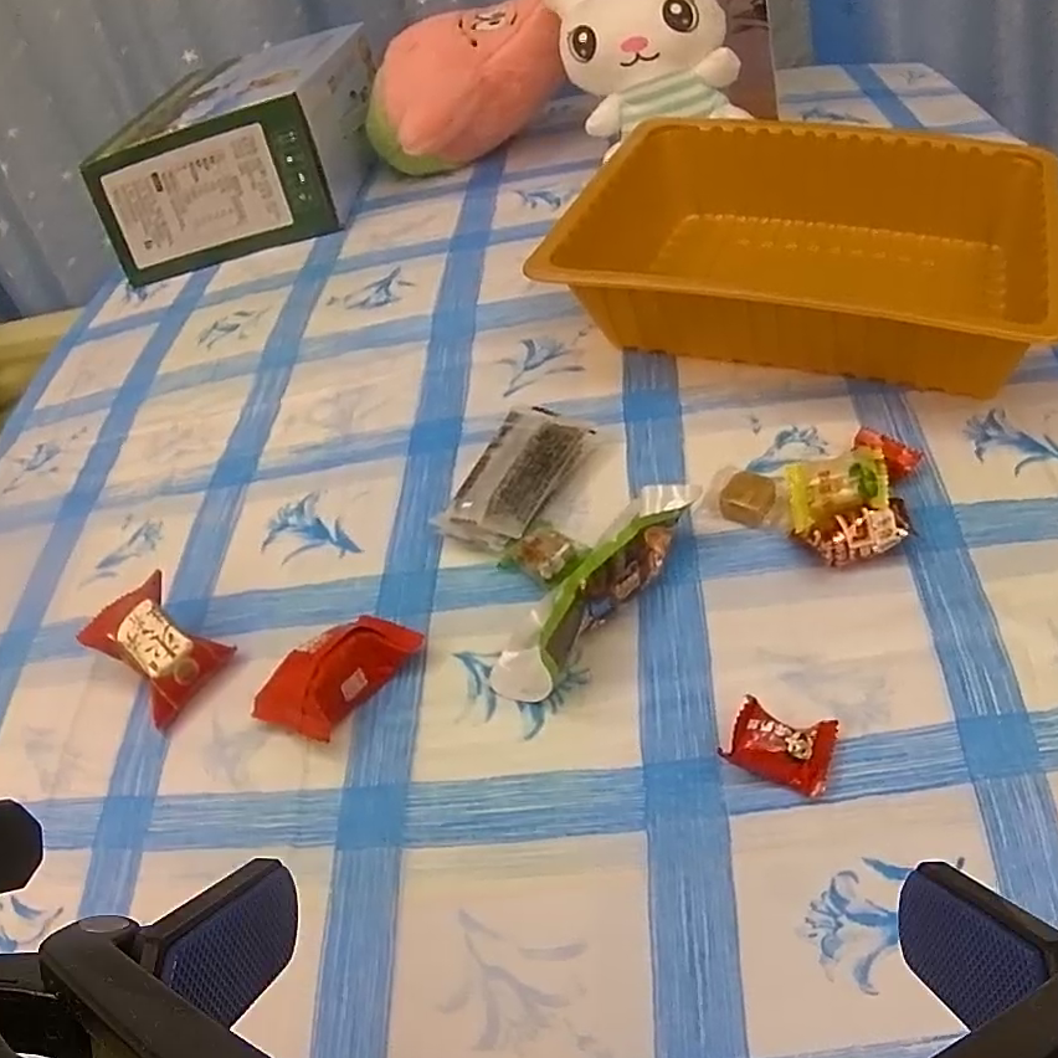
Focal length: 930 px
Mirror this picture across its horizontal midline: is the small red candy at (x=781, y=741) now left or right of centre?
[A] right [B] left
A
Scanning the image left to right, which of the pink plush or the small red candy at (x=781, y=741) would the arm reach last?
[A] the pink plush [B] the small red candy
B
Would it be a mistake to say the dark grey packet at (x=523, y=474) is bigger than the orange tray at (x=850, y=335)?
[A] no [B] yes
B
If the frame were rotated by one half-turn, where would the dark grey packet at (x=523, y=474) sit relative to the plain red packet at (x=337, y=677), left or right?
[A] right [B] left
B
